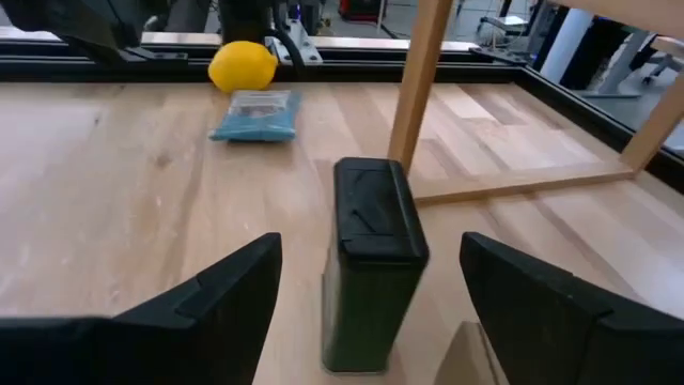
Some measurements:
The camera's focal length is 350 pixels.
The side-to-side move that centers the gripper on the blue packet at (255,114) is 0.09 m left.
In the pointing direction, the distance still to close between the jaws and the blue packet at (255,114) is 0.22 m.
